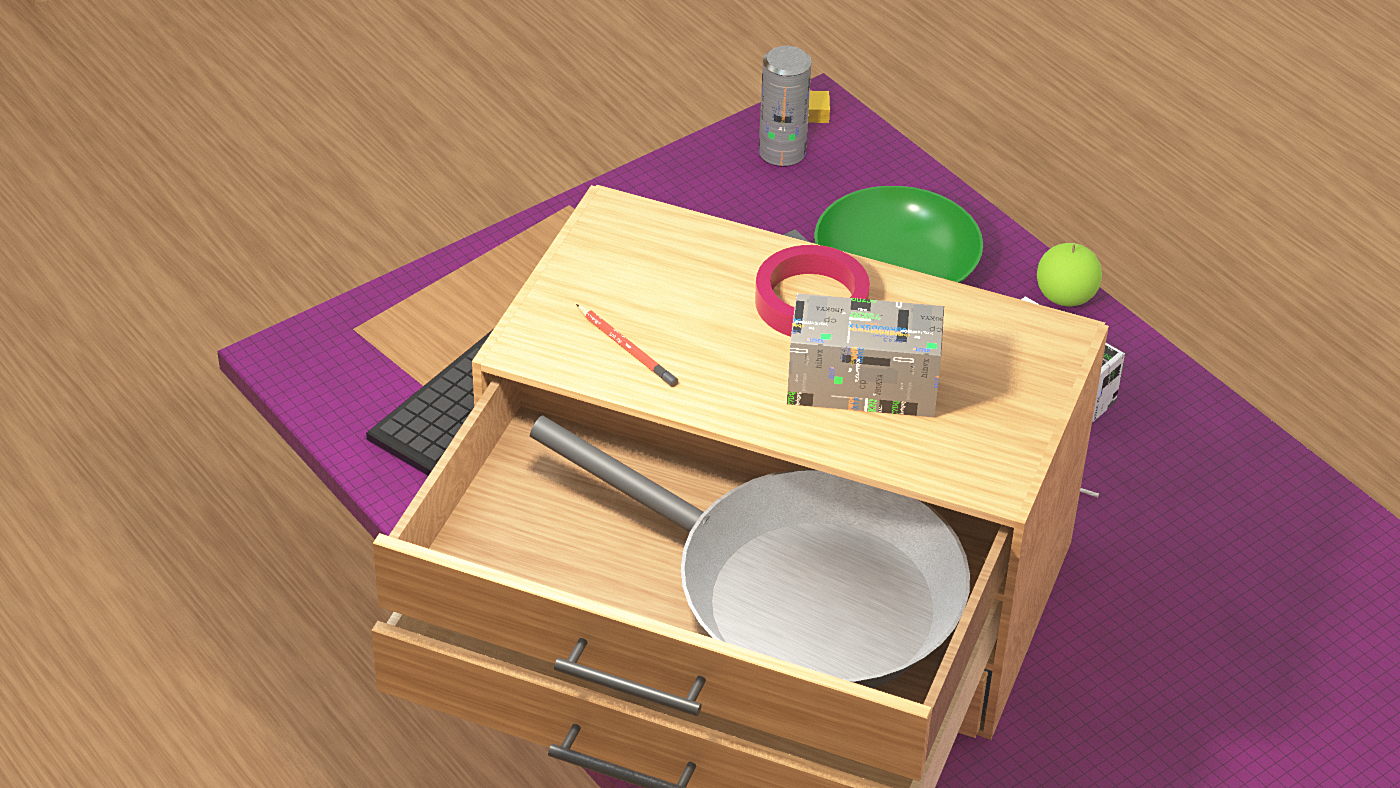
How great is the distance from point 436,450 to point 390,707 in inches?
27.09

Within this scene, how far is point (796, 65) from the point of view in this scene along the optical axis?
2.86 meters

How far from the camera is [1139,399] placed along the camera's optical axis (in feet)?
8.80

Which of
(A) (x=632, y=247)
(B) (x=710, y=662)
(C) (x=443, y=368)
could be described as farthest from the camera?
(C) (x=443, y=368)

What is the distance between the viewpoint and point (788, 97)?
2.87m

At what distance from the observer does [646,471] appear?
91.49 inches

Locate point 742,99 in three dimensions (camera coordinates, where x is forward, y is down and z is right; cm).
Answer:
(406.2, -45.5, 6.6)

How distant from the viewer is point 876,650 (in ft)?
7.13

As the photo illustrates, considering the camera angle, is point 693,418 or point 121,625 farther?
point 121,625

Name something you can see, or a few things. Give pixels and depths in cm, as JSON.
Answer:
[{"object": "pan", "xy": [807, 565], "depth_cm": 224.1}, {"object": "bowl", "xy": [904, 230], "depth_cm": 285.4}]

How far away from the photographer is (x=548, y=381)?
7.468 ft

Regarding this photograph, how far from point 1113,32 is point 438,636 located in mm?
2248

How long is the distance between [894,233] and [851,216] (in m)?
0.05

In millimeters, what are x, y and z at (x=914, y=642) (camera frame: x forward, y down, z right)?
(2182, 206, 178)

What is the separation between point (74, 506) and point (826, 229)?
1163 millimetres

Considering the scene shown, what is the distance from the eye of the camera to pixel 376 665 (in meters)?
2.23

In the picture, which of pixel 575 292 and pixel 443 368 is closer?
pixel 575 292

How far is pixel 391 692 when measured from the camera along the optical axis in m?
2.25
